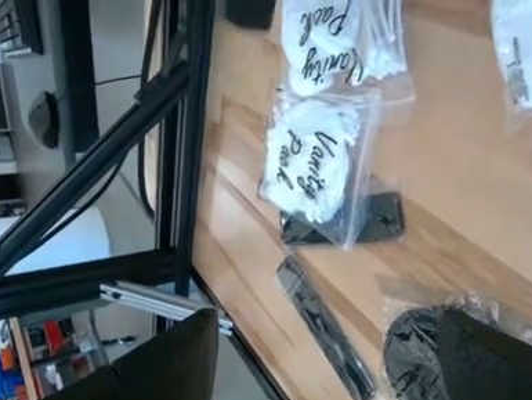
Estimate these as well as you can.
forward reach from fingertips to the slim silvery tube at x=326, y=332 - 20.0 cm
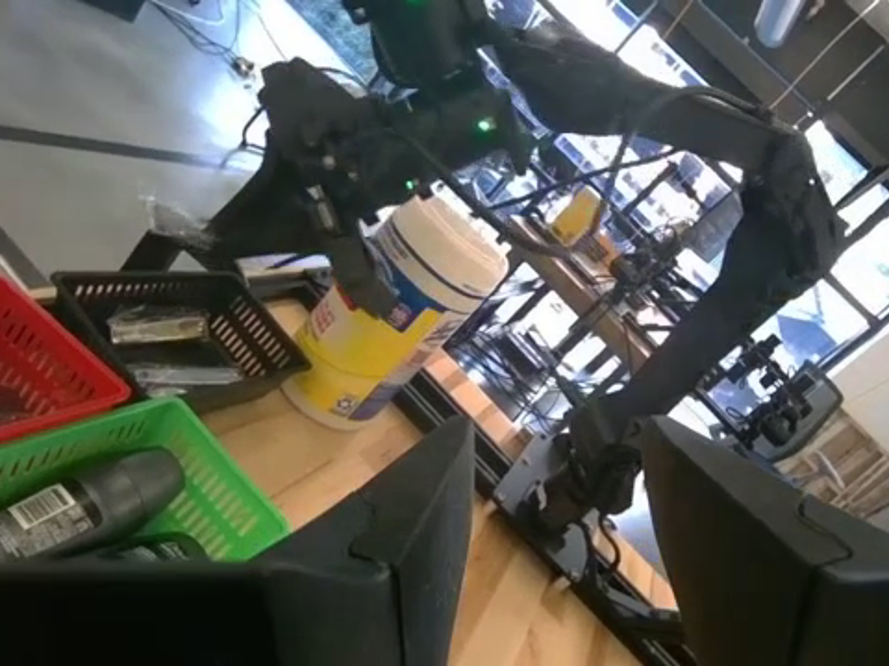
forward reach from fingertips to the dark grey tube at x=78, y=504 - 15.3 cm
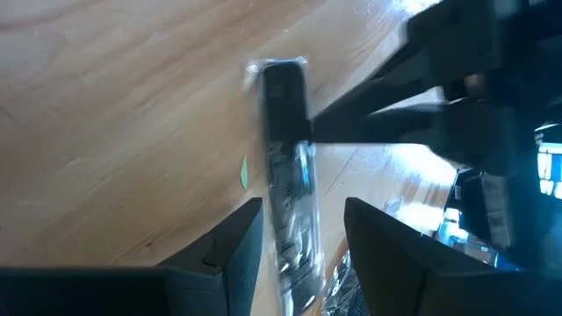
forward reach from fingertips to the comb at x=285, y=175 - 2.3 cm
